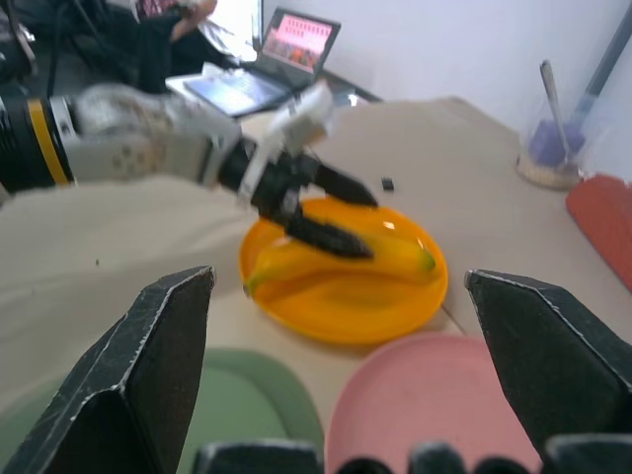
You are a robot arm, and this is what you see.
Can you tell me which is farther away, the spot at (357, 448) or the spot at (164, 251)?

The spot at (164, 251).

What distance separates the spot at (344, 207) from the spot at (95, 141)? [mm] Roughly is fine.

Straight line: 250 millimetres.

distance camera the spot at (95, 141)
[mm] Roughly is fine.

The depth is 258 millimetres.

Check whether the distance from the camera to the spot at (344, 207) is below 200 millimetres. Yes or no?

no

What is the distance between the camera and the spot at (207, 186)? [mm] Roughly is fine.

Approximately 317 millimetres.

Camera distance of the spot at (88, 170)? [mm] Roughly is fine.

It's about 268 millimetres away.

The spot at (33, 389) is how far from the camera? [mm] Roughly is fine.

Roughly 269 millimetres from the viewpoint.

